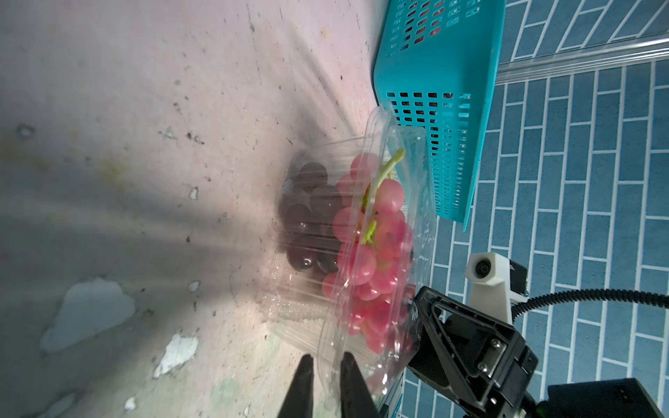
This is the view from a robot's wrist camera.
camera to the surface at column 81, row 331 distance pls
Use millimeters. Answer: Approximately 68 mm
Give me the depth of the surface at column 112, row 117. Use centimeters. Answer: Approximately 7 cm
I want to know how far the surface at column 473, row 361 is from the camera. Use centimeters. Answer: Approximately 18 cm
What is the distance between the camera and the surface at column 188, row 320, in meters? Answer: Approximately 0.10 m
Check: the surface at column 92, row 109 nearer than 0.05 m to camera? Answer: No
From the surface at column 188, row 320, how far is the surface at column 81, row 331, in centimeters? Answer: Approximately 3 cm
